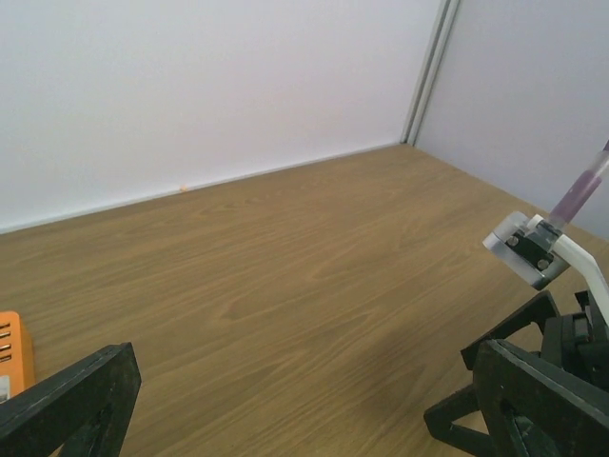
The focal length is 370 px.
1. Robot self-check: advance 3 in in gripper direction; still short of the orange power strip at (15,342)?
Yes
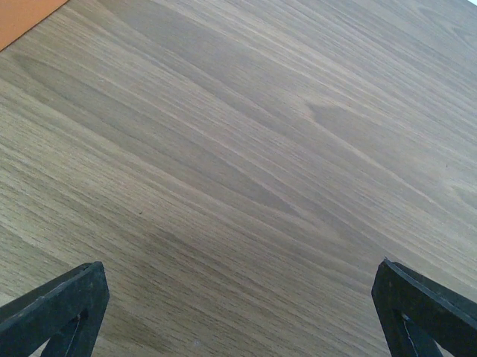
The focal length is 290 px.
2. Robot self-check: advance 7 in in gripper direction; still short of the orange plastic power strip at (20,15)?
No
